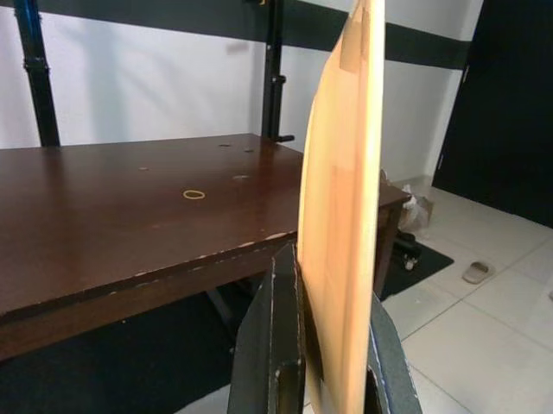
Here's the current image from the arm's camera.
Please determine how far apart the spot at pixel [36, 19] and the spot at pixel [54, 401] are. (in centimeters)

95.8 cm

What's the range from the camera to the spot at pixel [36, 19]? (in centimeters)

About 87.6 cm from the camera.

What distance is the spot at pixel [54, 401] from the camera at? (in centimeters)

Depth: 85.4 cm.

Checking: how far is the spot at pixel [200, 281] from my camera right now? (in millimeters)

437 mm or so.

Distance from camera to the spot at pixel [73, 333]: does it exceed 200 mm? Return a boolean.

True

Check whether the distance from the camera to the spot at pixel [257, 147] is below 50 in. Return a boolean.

True

